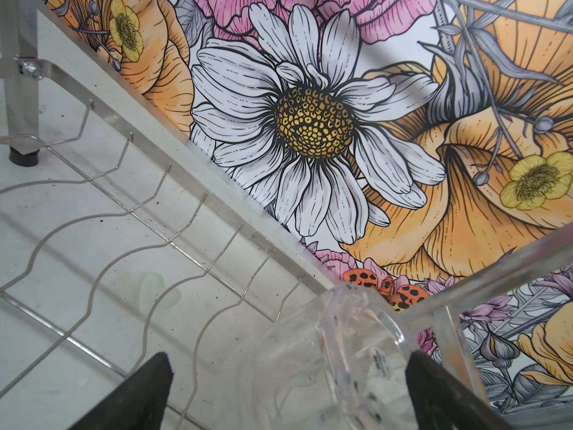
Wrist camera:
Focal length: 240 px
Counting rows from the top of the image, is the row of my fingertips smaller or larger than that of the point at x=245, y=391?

smaller

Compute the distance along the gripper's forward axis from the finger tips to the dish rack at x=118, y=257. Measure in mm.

108 mm

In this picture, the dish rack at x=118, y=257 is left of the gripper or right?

left

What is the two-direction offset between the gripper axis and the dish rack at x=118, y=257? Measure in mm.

left: 140 mm, then down: 22 mm

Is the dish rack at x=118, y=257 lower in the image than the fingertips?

no

